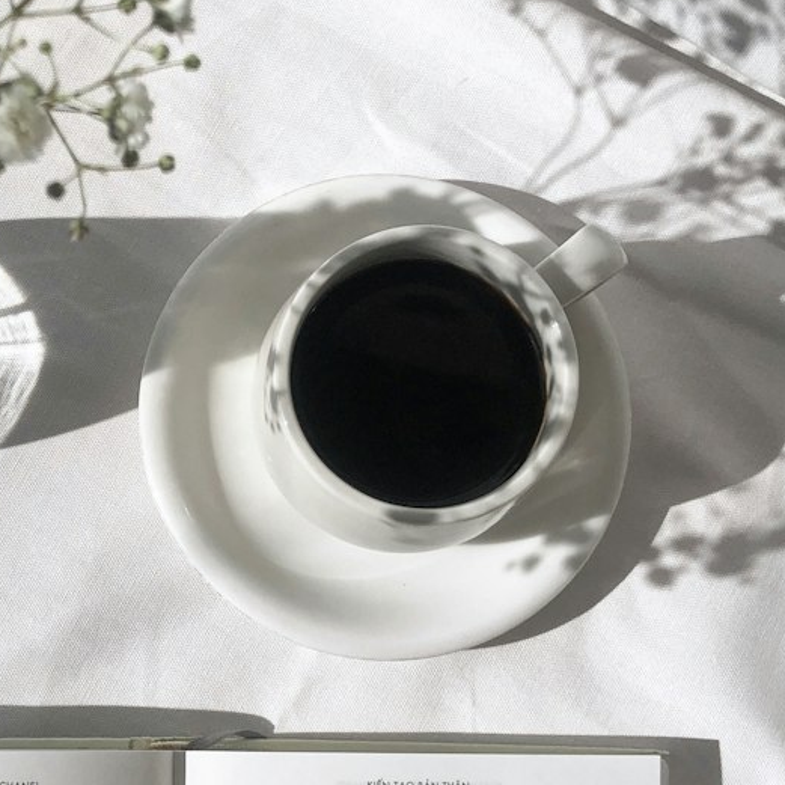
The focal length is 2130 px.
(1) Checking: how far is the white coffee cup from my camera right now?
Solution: 55.2cm.
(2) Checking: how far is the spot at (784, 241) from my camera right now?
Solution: 61.9cm.
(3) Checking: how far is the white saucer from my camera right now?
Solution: 59.7cm.
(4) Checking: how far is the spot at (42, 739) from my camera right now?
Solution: 61.1cm.
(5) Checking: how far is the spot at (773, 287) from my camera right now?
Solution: 61.9cm.
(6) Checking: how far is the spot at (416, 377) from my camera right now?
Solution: 56.0cm.
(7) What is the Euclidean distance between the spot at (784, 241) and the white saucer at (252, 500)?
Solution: 17.5cm.
